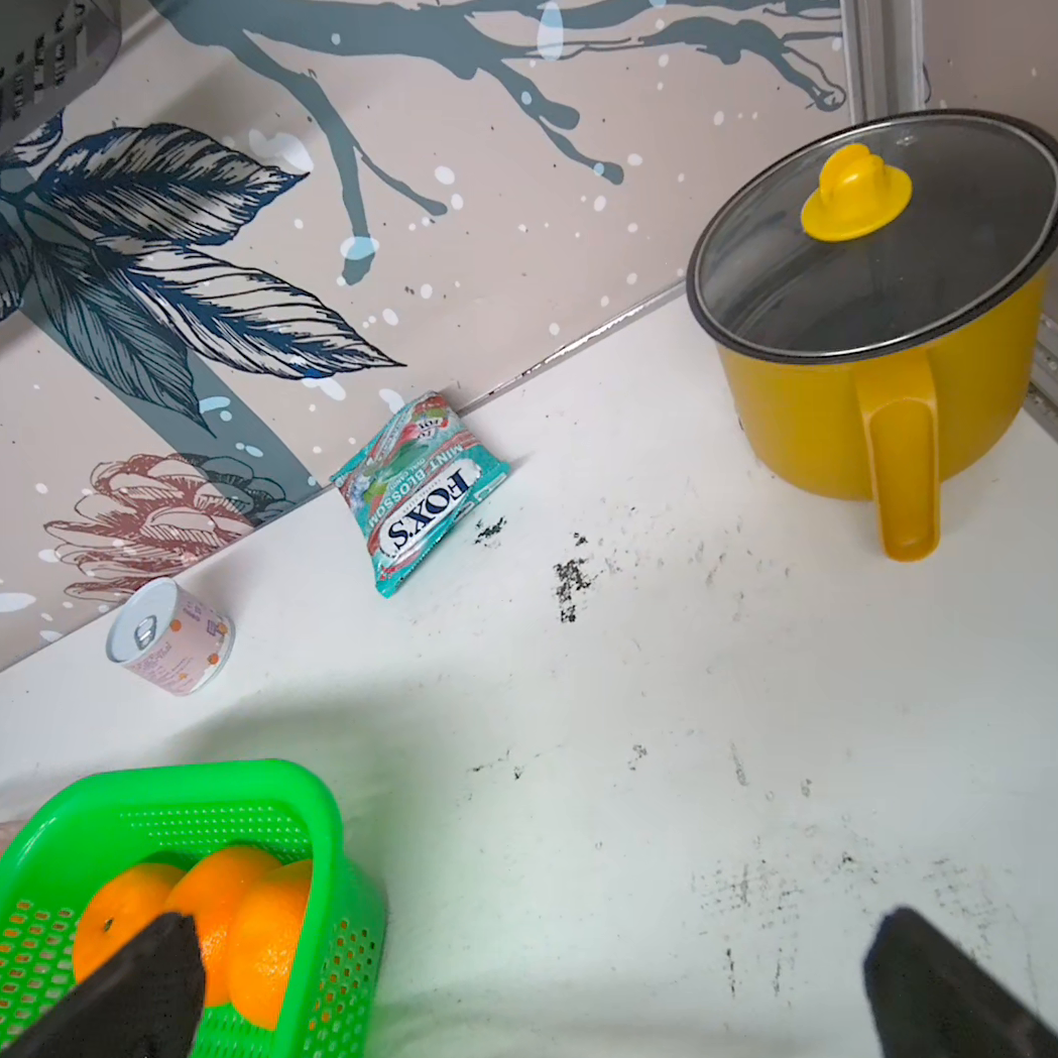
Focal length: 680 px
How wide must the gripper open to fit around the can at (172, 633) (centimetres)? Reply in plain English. From the image, the width of the can at (172, 633) is estimated at 9.5 centimeters.
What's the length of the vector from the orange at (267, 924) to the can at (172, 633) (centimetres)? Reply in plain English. The actual distance between the orange at (267, 924) and the can at (172, 633) is close to 28.3 centimeters.
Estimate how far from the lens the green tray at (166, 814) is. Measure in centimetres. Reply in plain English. The camera is separated from the green tray at (166, 814) by 41.2 centimeters.
